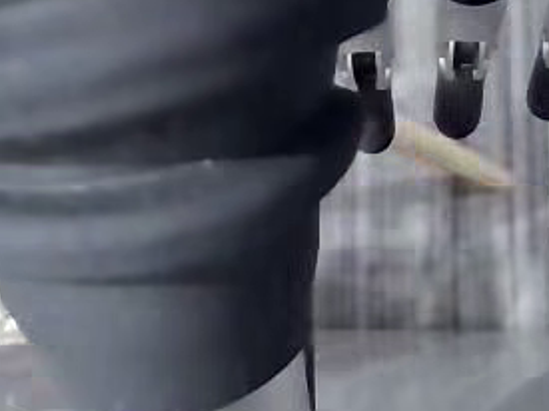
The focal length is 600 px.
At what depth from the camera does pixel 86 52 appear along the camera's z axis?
0.046m

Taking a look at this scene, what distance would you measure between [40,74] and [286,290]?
2.9 cm

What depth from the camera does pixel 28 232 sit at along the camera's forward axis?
0.054 metres

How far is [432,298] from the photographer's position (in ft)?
2.114

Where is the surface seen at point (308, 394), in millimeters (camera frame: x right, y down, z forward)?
(4, 22, 73)

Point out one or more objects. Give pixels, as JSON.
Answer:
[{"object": "chair leg", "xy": [444, 160]}]

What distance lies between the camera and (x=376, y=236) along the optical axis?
0.682 meters

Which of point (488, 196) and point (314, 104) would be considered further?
point (488, 196)

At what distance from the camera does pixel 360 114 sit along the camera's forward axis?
6.5 centimetres

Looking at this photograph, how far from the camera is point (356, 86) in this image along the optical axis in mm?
165

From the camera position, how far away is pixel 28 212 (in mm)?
54

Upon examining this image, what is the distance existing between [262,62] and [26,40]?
0.017m

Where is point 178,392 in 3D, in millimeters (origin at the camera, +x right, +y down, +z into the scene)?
(-9, 17, 60)

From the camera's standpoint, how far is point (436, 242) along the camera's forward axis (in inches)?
25.21

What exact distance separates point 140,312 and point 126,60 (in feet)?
0.073

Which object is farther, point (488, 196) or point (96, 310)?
point (488, 196)
